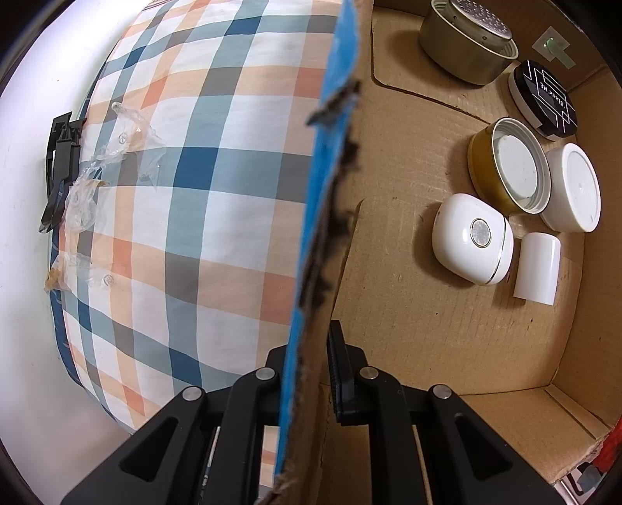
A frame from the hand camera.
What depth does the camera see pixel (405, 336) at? I'd say 0.133 m.
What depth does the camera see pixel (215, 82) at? I'd say 0.133 m.
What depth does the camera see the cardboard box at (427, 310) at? I'd say 0.131 m.
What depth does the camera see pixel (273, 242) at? I'd say 0.142 m.
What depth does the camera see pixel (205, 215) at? I'd say 0.144 m.
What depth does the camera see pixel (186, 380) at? I'd say 0.158 m.
